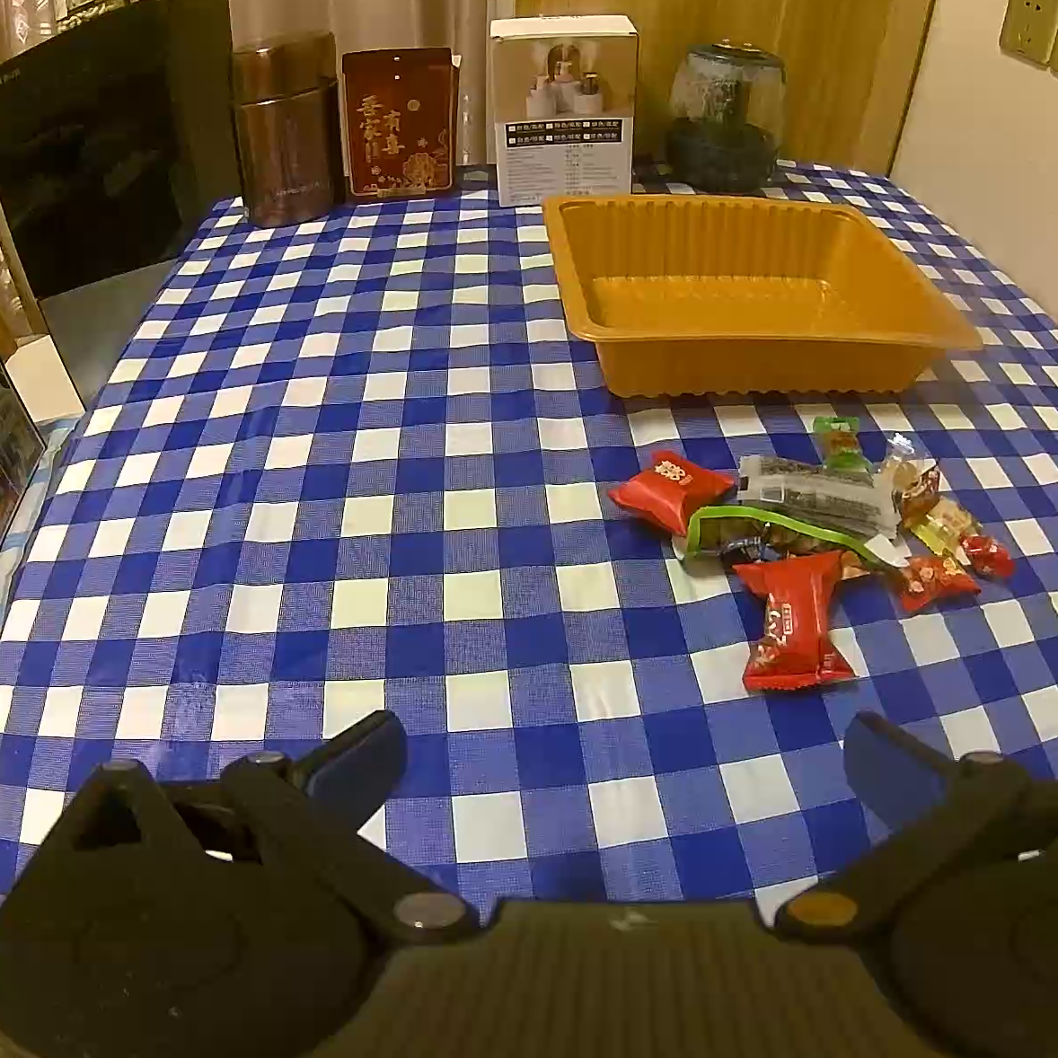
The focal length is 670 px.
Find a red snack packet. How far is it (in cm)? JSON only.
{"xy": [796, 653], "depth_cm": 28.0}
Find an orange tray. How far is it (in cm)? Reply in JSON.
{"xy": [686, 292], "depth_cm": 50.3}
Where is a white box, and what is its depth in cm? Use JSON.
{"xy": [561, 74], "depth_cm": 49.2}
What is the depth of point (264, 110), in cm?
45.4
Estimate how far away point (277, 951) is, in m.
0.049
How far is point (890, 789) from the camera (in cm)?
11.1
